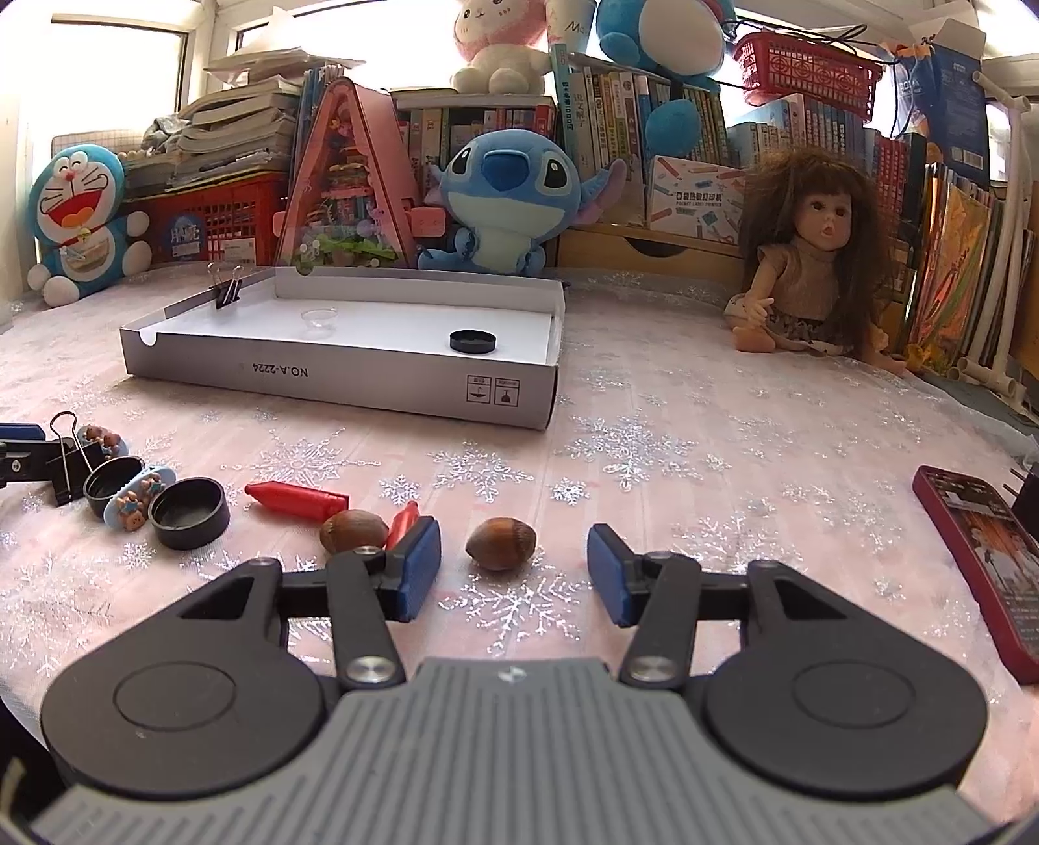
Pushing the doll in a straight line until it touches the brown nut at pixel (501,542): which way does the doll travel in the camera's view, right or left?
left

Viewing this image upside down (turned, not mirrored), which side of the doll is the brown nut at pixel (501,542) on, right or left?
right

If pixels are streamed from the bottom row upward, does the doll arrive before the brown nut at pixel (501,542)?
no

